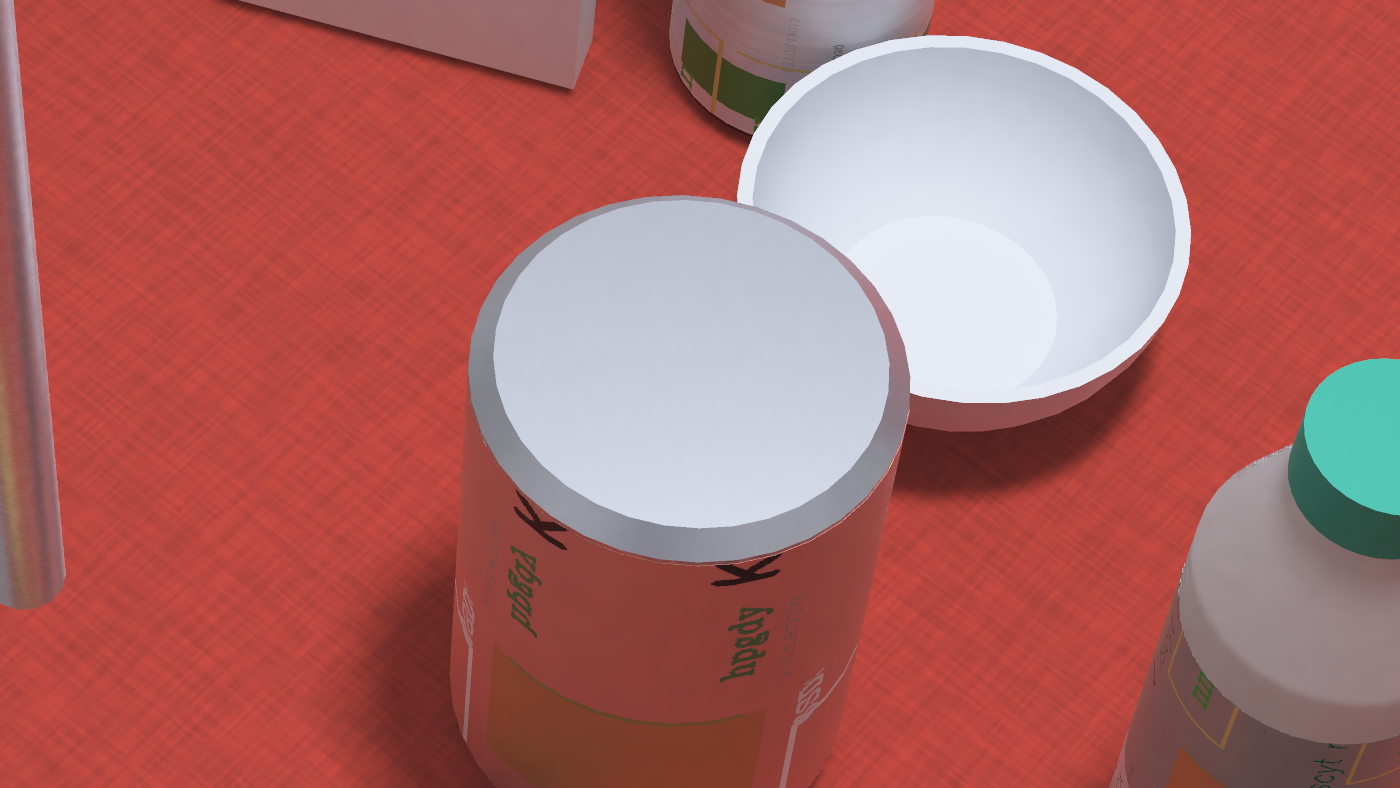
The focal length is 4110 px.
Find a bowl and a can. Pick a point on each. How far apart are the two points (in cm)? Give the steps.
Bowl: at (983, 217), depth ≈ 83.5 cm
Can: at (671, 500), depth ≈ 66.6 cm
Gap in the image plane ≈ 8.2 cm
Depth gap = 83.5 - 66.6 = 16.9 cm
Total distance = √(gap in the image plane² + depth gap²) = √(8.2² + 16.9²) = 18.8 cm
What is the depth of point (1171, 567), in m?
0.80
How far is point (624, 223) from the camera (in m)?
0.70
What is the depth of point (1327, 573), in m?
0.66
